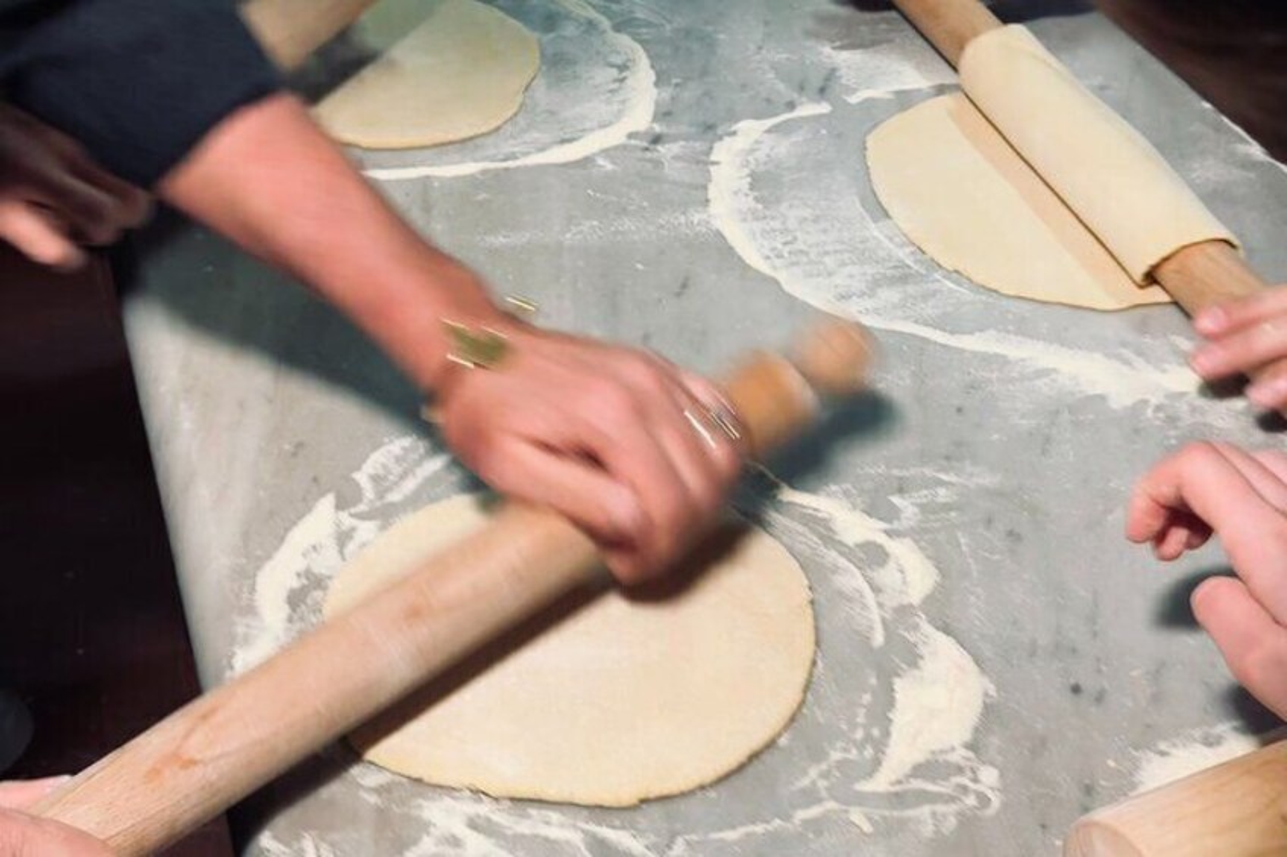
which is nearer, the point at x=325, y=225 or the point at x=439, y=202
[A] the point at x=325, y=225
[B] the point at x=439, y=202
A
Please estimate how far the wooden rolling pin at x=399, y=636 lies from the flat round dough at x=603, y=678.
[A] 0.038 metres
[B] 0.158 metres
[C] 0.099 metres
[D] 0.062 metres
C
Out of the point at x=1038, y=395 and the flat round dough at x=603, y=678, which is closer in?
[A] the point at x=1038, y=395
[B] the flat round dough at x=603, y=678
B
